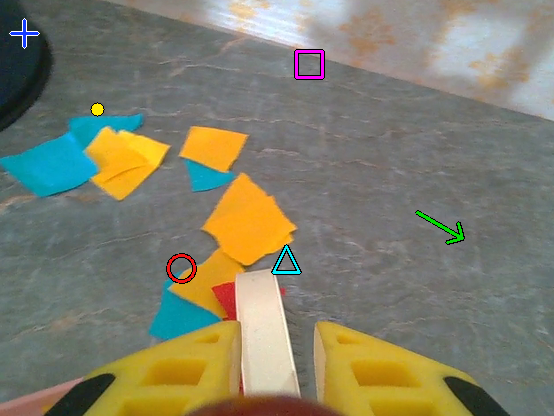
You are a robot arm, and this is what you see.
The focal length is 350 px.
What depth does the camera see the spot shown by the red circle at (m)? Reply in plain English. It's about 0.260 meters away.
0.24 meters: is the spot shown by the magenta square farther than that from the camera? Yes.
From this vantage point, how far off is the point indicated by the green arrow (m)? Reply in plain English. It's about 0.296 meters away.
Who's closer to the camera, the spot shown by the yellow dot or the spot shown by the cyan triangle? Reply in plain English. The spot shown by the cyan triangle, I think.
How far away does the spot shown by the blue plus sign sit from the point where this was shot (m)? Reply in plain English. Around 0.317 meters.
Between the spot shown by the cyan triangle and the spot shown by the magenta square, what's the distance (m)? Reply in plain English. It comes to 0.236 meters.
